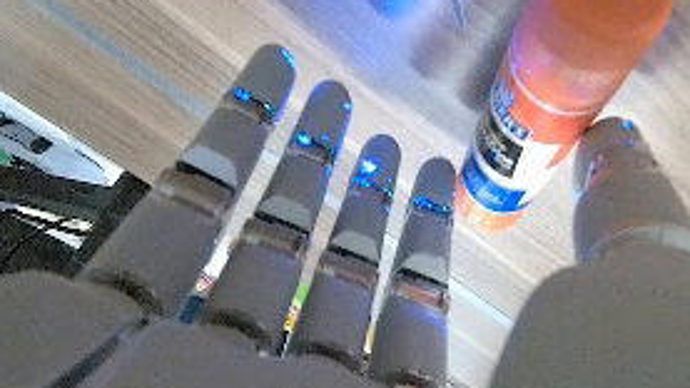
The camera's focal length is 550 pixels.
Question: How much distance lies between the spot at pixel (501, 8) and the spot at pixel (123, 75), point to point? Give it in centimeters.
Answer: 25.3 centimeters

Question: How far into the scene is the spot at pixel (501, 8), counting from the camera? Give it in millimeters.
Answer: 142 millimeters

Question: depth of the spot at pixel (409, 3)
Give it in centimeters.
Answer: 16.0 centimeters

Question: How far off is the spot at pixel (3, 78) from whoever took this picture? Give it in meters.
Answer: 0.486 meters

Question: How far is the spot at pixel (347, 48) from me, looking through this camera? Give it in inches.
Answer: 7.7 inches

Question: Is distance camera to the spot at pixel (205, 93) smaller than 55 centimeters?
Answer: yes

